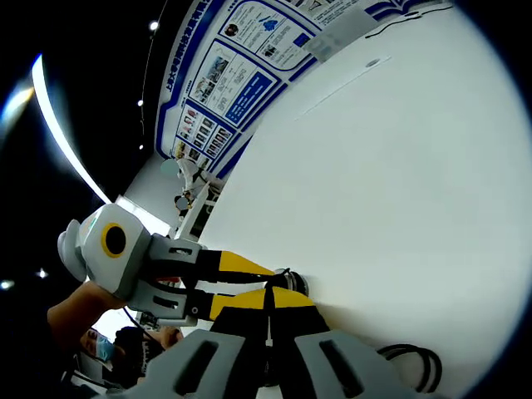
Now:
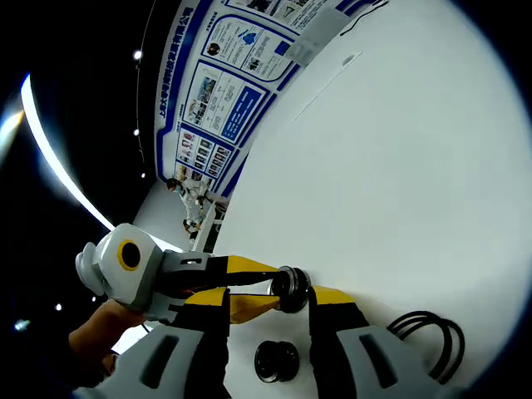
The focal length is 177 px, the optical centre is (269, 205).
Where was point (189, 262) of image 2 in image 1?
[178, 251]
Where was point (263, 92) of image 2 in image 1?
[274, 80]
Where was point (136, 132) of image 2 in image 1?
[140, 103]
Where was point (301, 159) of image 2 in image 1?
[308, 156]
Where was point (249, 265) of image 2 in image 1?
[244, 265]
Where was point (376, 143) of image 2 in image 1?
[395, 158]
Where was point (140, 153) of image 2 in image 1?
[141, 124]
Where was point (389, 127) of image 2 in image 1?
[412, 145]
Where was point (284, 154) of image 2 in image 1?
[290, 147]
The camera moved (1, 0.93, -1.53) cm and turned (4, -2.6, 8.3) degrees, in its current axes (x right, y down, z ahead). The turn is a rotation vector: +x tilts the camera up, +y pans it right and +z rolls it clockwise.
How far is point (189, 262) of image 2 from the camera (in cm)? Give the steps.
Same point in image 1: (178, 251)
Lens distortion: too large to triangulate
Depth by eye ≈ 16.5 cm
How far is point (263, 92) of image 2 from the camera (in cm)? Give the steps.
Same point in image 1: (274, 80)
Lens distortion: too large to triangulate
Depth by eye ≈ 193.7 cm
